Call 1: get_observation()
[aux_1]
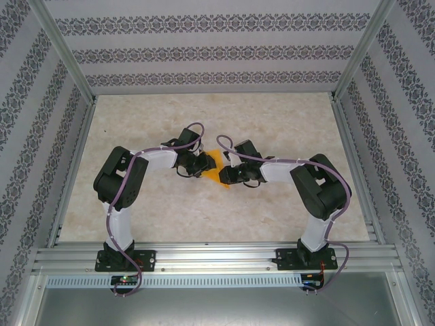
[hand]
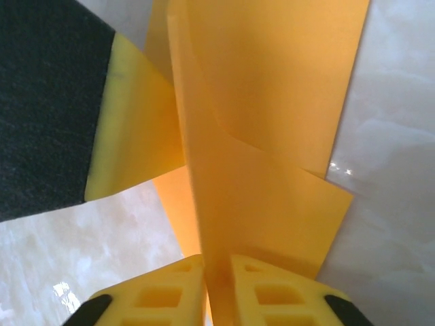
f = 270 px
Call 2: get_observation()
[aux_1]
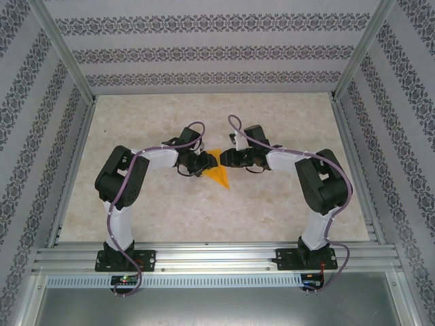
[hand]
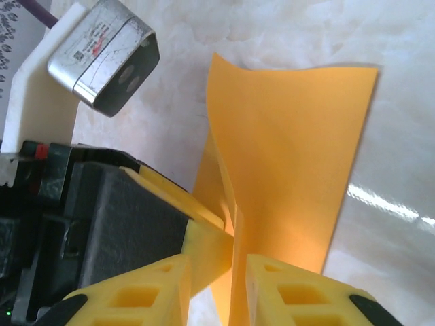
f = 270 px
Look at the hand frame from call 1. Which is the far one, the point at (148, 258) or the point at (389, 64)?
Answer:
The point at (148, 258)
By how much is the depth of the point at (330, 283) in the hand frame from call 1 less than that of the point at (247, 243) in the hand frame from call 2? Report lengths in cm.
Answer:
6 centimeters
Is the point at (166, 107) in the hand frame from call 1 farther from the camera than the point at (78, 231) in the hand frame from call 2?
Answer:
No
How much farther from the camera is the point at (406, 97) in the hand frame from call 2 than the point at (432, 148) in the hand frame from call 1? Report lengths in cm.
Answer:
4 centimeters
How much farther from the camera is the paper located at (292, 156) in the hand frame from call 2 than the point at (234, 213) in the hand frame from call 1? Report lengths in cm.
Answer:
5 centimeters
